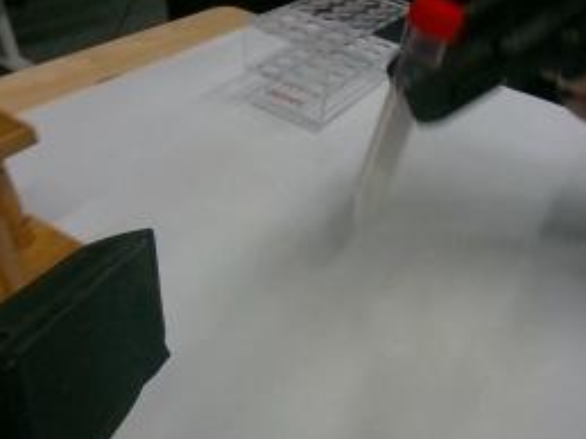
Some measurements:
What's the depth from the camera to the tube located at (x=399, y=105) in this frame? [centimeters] 21.9
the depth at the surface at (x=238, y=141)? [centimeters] 39.9
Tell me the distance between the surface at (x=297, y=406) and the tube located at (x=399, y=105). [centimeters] 14.8
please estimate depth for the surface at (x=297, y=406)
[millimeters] 233
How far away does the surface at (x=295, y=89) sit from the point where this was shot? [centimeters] 41.6
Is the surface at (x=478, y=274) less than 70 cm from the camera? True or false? true
